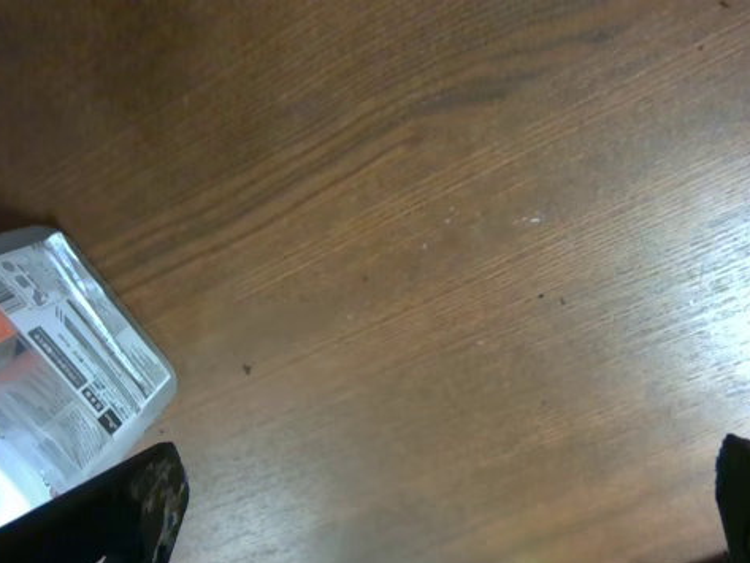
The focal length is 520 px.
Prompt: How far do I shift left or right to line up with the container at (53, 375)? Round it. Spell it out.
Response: Left: sixteen centimetres

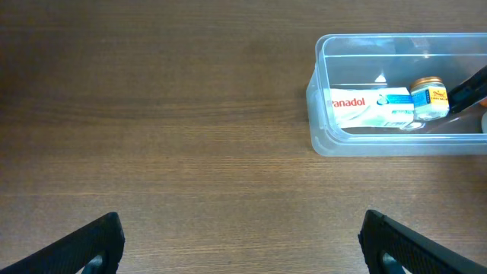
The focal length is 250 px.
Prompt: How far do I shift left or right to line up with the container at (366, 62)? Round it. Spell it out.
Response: Right: sixteen centimetres

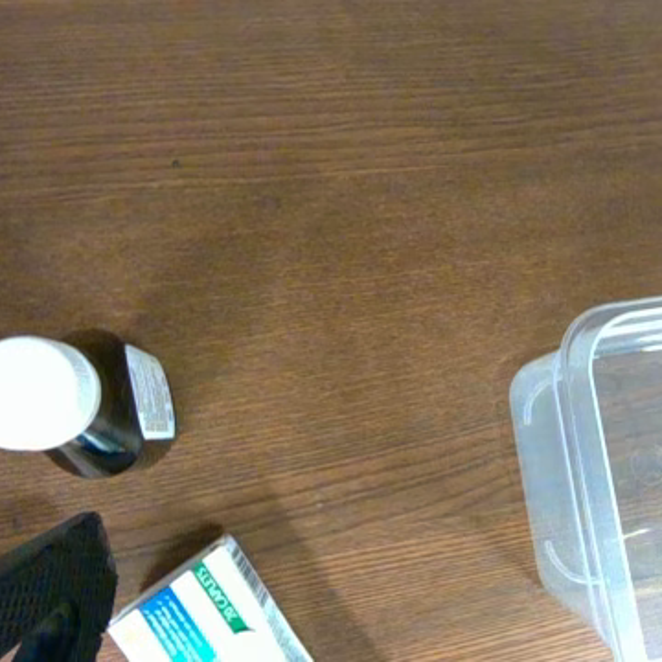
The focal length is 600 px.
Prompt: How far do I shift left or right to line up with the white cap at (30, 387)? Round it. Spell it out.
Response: Left: ten centimetres

